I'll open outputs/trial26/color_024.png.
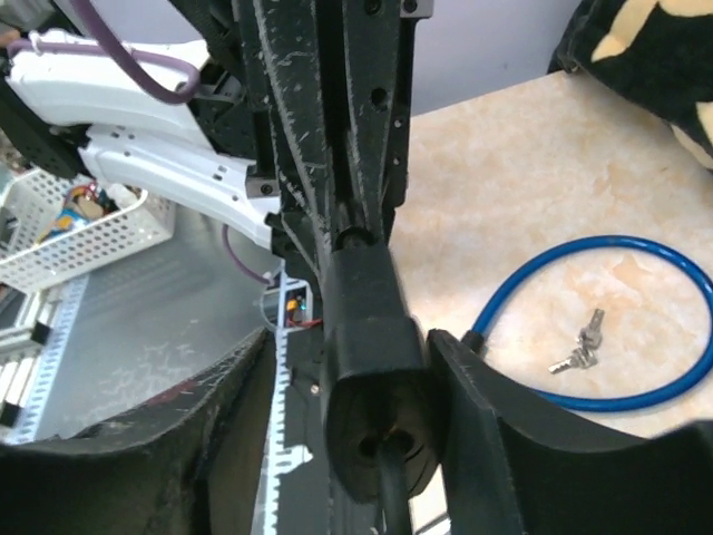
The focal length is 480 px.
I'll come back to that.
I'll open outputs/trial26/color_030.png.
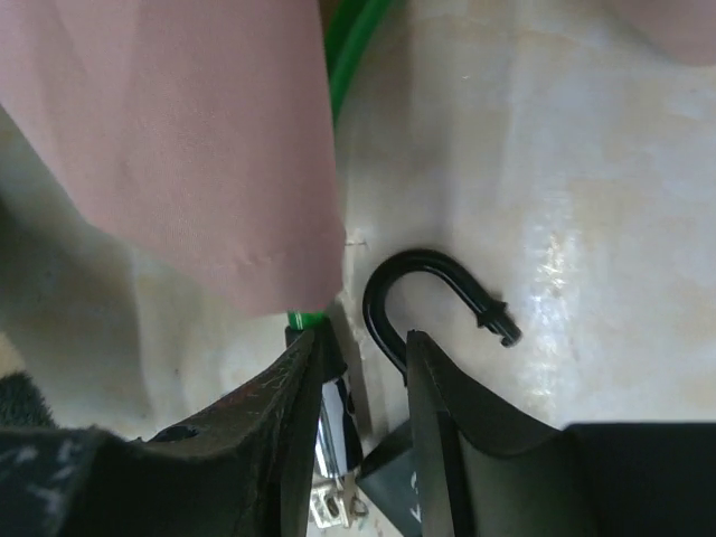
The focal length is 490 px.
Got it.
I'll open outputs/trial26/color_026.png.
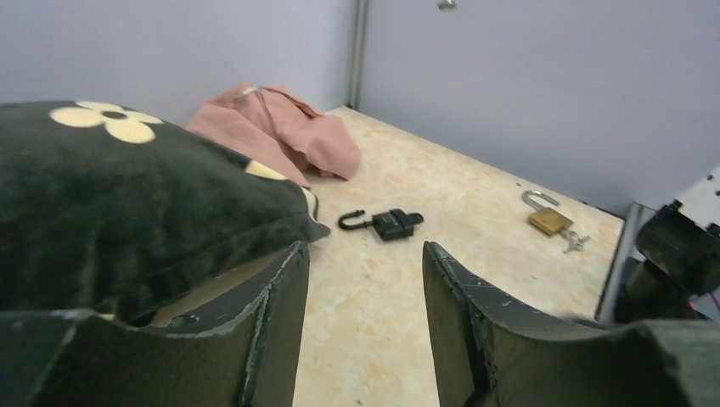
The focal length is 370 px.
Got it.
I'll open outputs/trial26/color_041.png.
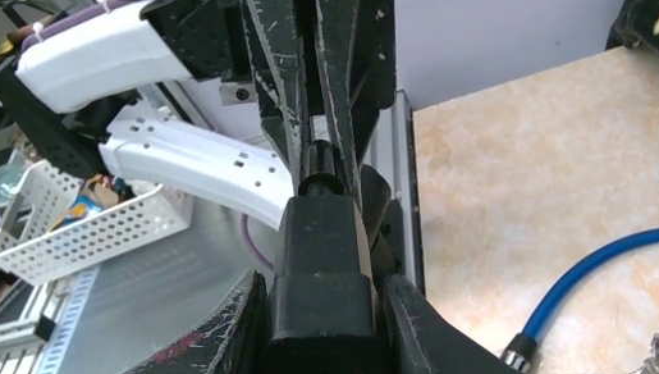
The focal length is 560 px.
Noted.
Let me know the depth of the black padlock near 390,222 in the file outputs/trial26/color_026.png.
It's about 562 mm away.

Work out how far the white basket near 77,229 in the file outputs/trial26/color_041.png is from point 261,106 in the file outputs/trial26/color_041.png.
I get 606 mm.

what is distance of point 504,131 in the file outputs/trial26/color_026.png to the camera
The depth is 835 mm.

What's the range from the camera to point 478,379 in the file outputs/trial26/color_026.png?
77 mm or so.

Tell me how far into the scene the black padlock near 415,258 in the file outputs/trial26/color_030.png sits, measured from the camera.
It's 172 mm away.

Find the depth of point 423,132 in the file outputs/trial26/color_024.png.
Point 423,132 in the file outputs/trial26/color_024.png sits about 671 mm away.

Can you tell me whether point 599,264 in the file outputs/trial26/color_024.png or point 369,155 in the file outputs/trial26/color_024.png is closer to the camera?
Point 369,155 in the file outputs/trial26/color_024.png is the nearer one.

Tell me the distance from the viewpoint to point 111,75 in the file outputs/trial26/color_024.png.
Looks like 367 mm.

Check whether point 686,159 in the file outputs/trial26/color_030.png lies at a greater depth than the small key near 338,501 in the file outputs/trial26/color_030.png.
No

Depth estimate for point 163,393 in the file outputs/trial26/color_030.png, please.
208 mm.

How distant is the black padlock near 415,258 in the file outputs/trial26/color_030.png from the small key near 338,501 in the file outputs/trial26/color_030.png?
They're about 104 mm apart.

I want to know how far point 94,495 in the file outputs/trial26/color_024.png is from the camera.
It's 49 mm away.

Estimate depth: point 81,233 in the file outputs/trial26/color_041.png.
Maybe 758 mm.

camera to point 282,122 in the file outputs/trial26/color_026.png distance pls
Close to 637 mm.

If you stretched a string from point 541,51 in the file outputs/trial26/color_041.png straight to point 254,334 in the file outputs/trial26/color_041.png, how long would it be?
Roughly 711 mm in a straight line.

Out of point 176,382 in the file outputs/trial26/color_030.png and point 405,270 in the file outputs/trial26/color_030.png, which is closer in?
Point 405,270 in the file outputs/trial26/color_030.png is the nearer one.

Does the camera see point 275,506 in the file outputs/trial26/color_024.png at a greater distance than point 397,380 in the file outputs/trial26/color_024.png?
Yes

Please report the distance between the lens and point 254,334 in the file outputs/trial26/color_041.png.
Approximately 110 mm.

